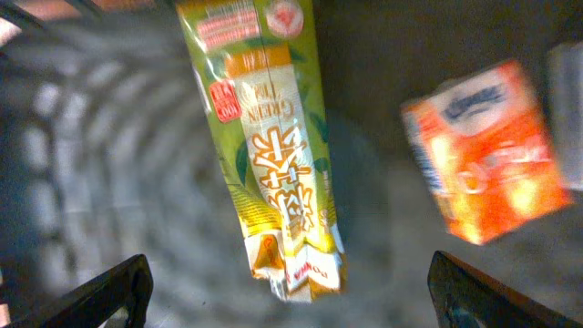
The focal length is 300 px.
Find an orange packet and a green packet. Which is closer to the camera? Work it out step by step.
Orange packet: pixel (476, 131), depth ≈ 13.4 cm
Green packet: pixel (250, 36), depth ≈ 11.3 cm
Depths: 11.3 < 13.4
Answer: green packet
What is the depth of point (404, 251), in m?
0.170
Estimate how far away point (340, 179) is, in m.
0.168
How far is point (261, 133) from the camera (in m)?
0.123
